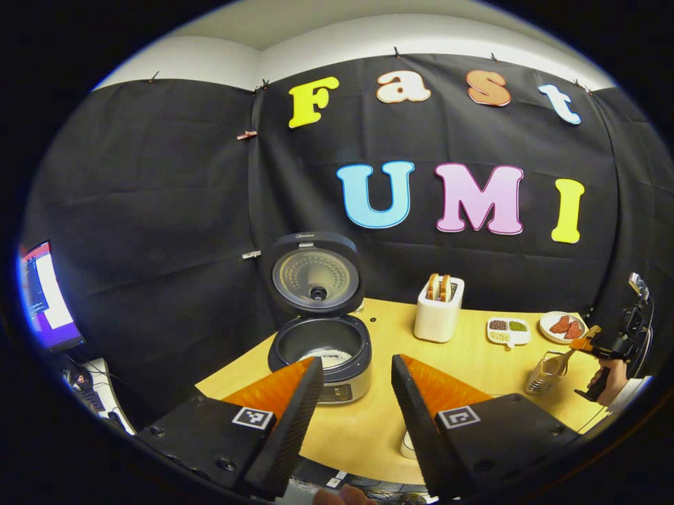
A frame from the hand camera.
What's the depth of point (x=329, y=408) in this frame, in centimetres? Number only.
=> 41.0
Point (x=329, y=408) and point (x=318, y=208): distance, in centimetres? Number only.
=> 89.7
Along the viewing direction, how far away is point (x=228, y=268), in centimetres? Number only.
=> 102.8
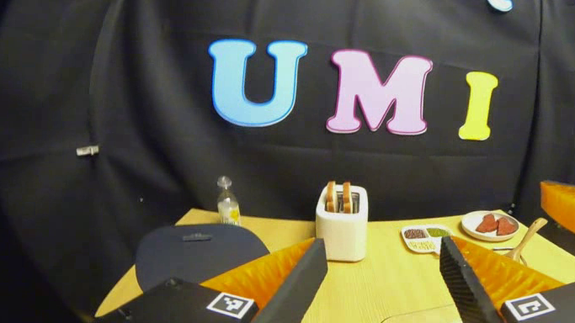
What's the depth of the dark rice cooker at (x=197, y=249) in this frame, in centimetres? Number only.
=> 46.6
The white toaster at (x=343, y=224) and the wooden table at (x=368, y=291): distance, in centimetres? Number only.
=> 19.3
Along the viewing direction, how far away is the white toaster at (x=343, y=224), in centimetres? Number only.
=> 61.1
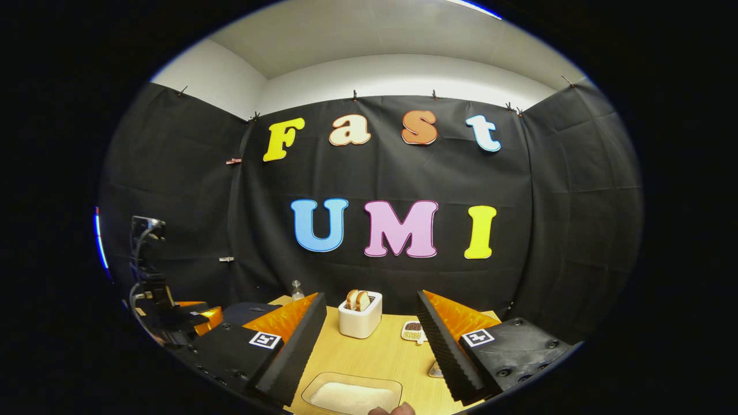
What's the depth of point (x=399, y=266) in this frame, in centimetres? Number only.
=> 87.9
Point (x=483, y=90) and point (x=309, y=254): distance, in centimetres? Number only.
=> 179.6
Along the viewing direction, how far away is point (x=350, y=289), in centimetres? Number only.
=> 91.0
